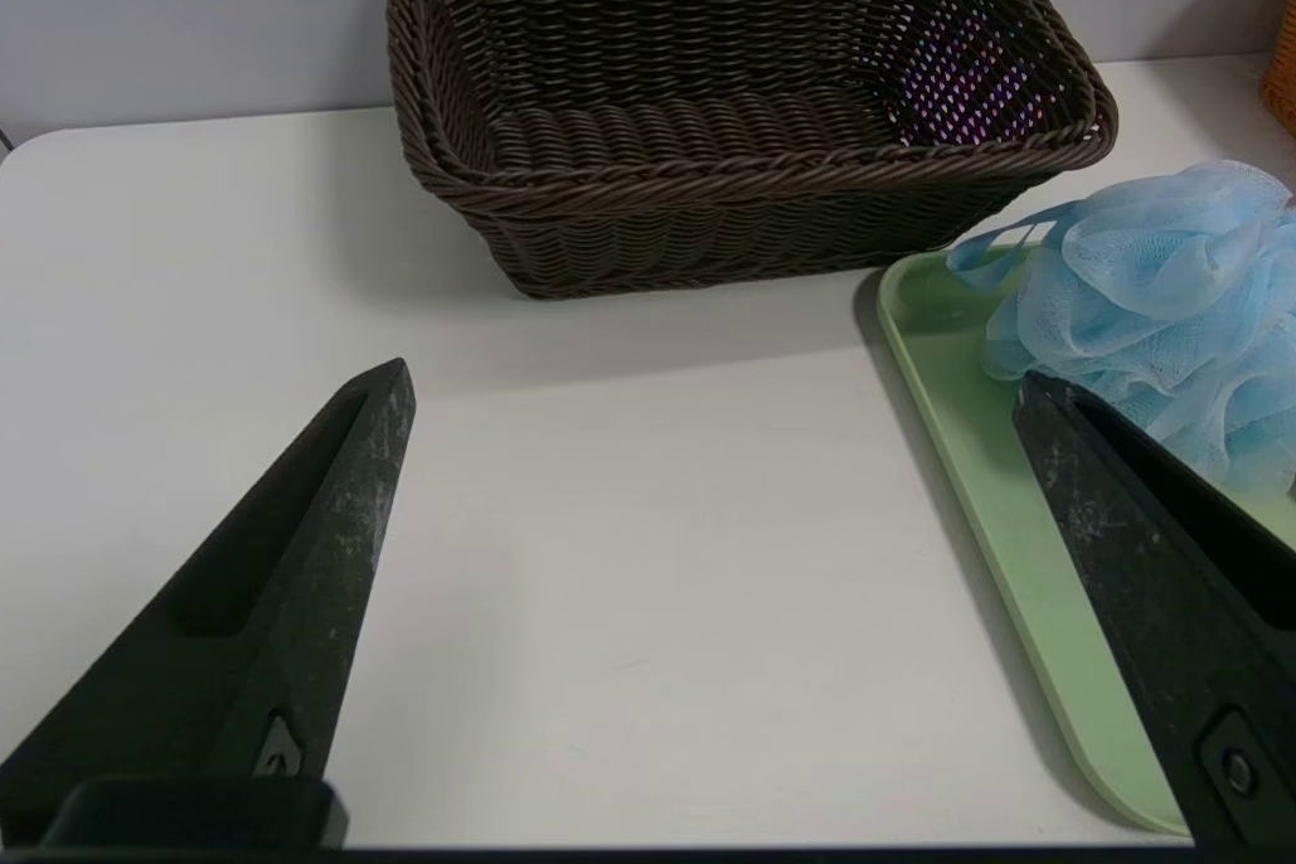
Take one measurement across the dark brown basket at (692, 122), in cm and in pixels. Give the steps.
Real size ≈ 28.9 cm
Edge pixels: (401, 127), (1115, 127)
Apparent size = 1115 − 401 = 714 px
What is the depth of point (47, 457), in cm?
33.2
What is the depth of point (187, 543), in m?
0.315
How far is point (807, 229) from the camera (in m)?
0.367
